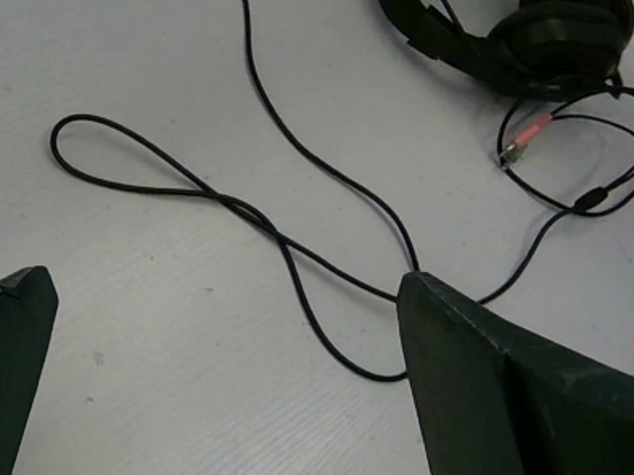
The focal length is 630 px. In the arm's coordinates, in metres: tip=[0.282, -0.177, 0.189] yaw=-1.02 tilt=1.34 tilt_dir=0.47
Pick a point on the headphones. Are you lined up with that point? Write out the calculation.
Headphones: at (555, 50)
Spot straight below the gripper: (119, 395)
Error right in the picture ≈ 0.246 m
Error up in the picture ≈ 0.217 m
Picture right, in the arm's axes = (cos(yaw), sin(yaw)) = (cos(-1.02), sin(-1.02)) = (0.523, -0.852)
Picture up, in the arm's axes = (-sin(yaw), cos(yaw)) = (0.852, 0.523)
Move = error right × picture right + error up × picture up = 0.246 × (0.523, -0.852) + 0.217 × (0.852, 0.523) = (0.314, -0.096) m
New position = tip + move = (0.282, -0.177) + (0.314, -0.096) = (0.596, -0.273) m
Distance to move = √(0.314² + (-0.096)²) = 0.328 m
Lined up (within 0.02 m)? 0.328 ≥ 0.02, so no
